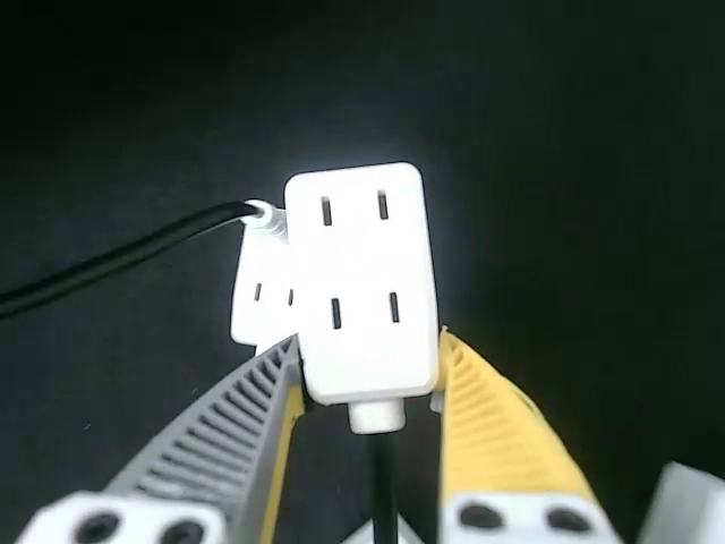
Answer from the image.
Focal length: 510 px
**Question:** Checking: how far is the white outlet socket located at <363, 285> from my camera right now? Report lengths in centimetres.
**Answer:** It's roughly 11.4 centimetres from the lens.

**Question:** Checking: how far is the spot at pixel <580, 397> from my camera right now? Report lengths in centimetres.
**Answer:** It's roughly 18.1 centimetres from the lens.

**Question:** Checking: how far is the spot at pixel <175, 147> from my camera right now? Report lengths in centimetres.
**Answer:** It's roughly 19.7 centimetres from the lens.

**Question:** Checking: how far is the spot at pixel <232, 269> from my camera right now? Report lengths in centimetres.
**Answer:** It's roughly 19.2 centimetres from the lens.

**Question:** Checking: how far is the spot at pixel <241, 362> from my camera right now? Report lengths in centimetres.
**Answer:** It's roughly 19.1 centimetres from the lens.

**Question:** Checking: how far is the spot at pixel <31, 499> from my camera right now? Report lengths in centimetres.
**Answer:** It's roughly 19.3 centimetres from the lens.

